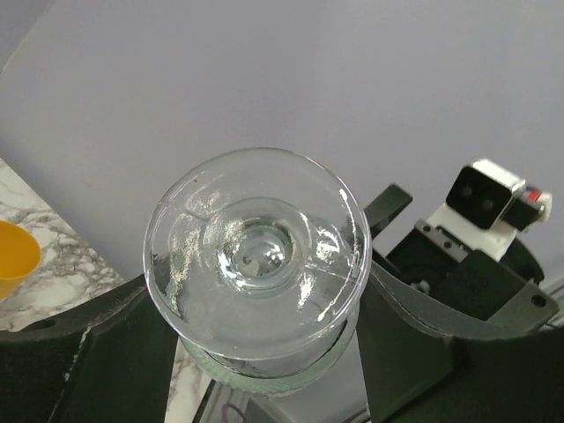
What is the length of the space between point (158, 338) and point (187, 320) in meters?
0.028

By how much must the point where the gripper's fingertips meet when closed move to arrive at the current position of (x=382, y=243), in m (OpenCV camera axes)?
(0.197, 0.036, 0.528)

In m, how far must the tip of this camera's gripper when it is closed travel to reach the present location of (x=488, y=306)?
0.169

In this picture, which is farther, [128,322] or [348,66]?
[348,66]

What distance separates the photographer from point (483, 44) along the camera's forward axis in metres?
0.548

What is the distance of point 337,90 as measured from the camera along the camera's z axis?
602 millimetres

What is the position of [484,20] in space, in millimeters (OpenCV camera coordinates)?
(314, -307, 538)

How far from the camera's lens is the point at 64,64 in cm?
65.5

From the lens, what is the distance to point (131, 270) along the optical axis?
0.767 meters

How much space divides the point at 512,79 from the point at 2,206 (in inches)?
35.68

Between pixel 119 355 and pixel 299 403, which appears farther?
pixel 299 403

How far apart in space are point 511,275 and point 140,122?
2.157ft

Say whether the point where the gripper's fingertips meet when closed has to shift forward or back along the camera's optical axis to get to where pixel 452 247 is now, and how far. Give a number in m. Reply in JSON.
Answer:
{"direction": "forward", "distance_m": 0.112}

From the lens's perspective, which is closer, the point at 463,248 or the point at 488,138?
the point at 463,248

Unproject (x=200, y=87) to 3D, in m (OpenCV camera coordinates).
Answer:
(-0.156, -0.237, 0.635)

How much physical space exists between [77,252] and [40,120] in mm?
281

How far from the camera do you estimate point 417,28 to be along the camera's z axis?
55.4cm

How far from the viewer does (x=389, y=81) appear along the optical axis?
0.586m

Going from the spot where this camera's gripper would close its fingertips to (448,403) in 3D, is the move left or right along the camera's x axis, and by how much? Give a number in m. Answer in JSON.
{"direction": "right", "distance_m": 0.038}

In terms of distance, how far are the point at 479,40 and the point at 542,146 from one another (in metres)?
0.210

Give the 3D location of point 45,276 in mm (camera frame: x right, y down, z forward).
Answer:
(-413, 104, 589)

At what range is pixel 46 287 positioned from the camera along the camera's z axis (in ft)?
1.891

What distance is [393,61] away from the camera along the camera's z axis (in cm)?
57.4

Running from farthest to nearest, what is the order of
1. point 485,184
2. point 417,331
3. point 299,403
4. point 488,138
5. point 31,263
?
point 299,403 > point 488,138 > point 31,263 > point 485,184 > point 417,331

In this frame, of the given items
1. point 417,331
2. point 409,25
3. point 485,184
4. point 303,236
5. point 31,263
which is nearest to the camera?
point 417,331

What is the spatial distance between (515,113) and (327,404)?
719 mm

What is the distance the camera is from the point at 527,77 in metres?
0.554
